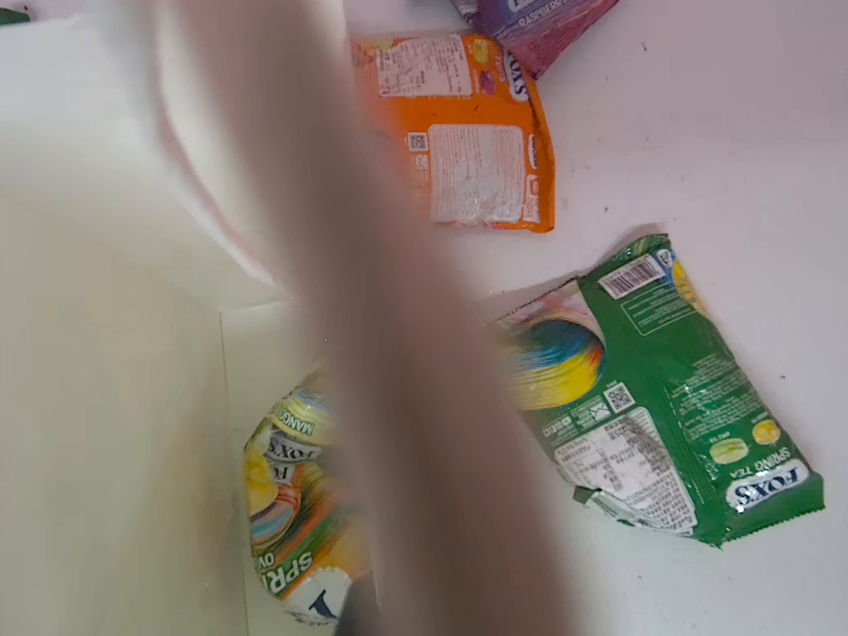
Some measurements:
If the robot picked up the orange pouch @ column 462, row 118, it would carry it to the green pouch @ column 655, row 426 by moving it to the right in the frame.
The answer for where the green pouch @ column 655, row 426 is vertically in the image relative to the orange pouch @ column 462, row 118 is down.
